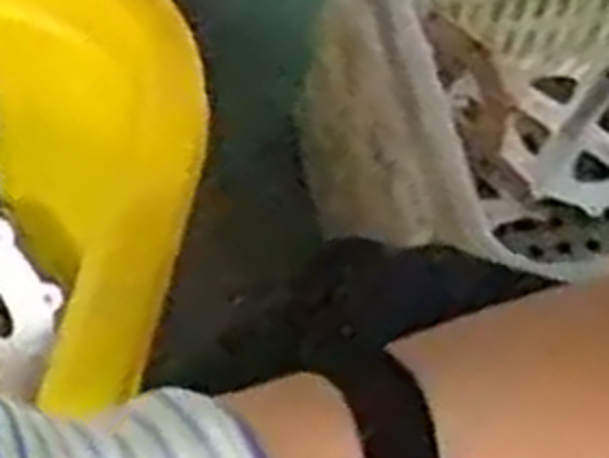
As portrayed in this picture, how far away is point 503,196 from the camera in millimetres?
981

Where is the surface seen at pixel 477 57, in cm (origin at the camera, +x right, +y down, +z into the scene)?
(11.0, -10.9, 94.6)

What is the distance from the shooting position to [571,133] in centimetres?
100.7

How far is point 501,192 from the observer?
3.221 feet

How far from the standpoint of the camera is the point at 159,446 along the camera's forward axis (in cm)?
37.0

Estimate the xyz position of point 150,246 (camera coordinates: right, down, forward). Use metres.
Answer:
(-0.060, 0.007, 0.566)

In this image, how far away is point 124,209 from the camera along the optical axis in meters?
0.571

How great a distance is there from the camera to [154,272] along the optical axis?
0.565 meters

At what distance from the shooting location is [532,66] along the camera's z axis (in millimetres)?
1028

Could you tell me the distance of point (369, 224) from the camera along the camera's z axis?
89.2 cm

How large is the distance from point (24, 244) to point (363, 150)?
23.2cm

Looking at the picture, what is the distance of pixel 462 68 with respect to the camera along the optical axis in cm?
95.6

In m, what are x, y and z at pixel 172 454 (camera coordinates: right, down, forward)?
(-0.033, 0.057, 0.368)
